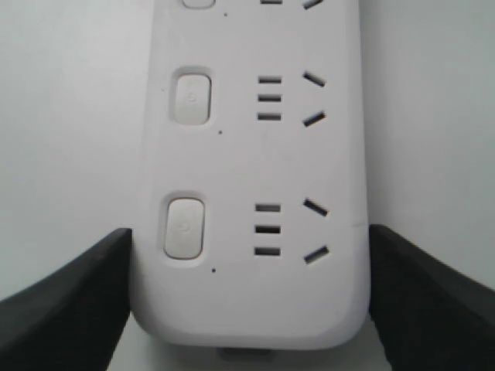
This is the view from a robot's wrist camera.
- gripper centering move for the power strip located at <250, 259>: left: 0.1 centimetres; up: 1.4 centimetres
- the power strip located at <250, 259> distance to camera: 10.1 centimetres
